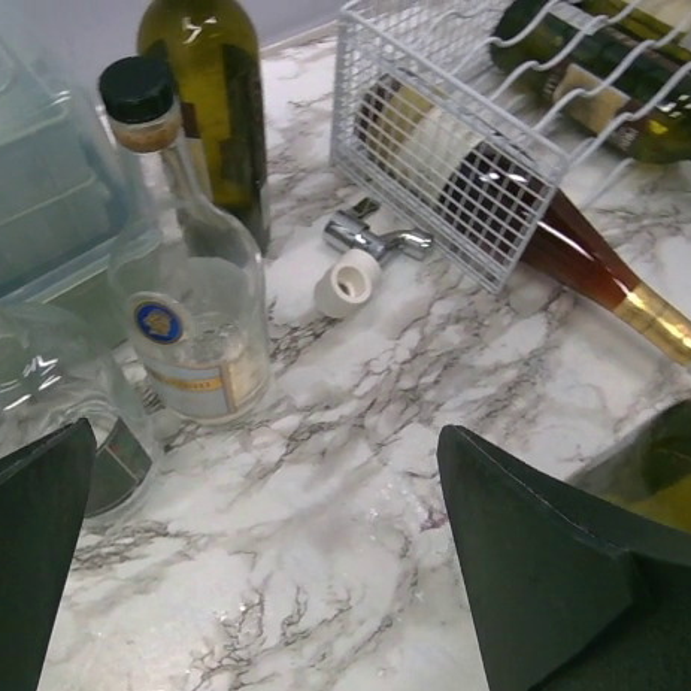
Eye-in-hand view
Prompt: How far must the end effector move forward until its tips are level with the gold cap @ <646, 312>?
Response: Approximately 0.216 m.

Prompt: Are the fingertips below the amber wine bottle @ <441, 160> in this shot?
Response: Yes.

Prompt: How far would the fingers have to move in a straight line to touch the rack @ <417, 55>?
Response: Approximately 0.348 m.

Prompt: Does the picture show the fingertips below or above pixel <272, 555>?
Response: Above.

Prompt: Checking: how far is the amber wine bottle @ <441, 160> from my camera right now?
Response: Approximately 0.455 m.

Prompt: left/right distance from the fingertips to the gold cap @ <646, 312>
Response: 0.263 m to the right.

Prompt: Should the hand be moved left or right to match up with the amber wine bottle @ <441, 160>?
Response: Right.

